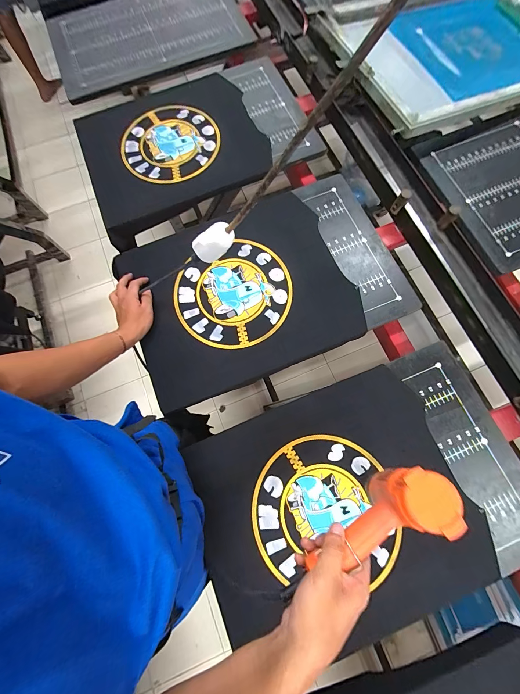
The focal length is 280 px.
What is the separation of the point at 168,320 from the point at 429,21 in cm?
110.9

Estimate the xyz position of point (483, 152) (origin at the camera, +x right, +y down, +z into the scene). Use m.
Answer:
(0.573, -0.498, 0.715)

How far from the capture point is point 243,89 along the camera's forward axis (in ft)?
2.733

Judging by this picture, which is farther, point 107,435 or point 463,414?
point 463,414

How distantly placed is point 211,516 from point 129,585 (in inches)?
9.97

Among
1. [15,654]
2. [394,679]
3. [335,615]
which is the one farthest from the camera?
[394,679]

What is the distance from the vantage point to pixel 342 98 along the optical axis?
2.549ft

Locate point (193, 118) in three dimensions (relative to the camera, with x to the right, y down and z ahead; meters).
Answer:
(-0.189, -0.652, 0.797)

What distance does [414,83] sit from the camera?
2.994ft

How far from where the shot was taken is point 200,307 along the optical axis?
63.2cm

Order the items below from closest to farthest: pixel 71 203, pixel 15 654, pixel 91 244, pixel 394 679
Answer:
pixel 15 654, pixel 394 679, pixel 91 244, pixel 71 203

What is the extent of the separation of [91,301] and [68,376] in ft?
4.842

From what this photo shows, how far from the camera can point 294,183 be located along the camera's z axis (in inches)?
31.61

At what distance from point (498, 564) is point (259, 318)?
2.004 feet

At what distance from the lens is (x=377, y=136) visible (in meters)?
0.755

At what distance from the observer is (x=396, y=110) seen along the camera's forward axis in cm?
66.0

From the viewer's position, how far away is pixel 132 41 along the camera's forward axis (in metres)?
0.977

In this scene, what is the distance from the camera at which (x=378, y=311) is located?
23.86 inches

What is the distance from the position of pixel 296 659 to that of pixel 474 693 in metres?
0.441

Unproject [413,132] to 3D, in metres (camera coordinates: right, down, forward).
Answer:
(0.353, -0.494, 0.642)

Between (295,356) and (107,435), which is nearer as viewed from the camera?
(107,435)

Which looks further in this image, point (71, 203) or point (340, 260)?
point (71, 203)

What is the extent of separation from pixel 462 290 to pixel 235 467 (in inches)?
24.17
